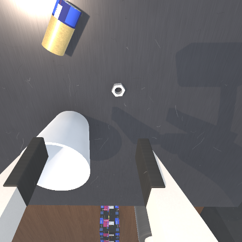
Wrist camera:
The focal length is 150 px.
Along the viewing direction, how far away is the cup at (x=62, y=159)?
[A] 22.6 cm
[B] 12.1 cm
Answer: [A]
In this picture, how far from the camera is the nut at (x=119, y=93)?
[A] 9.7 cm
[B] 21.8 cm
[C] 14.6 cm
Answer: [B]
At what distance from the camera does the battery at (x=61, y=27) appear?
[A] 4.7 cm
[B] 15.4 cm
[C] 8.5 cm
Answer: [B]
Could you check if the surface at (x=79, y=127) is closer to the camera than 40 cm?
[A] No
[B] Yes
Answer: [B]
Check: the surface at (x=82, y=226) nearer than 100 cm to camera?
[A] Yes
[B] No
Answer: [B]
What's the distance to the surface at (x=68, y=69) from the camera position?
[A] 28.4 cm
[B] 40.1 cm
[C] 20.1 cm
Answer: [C]
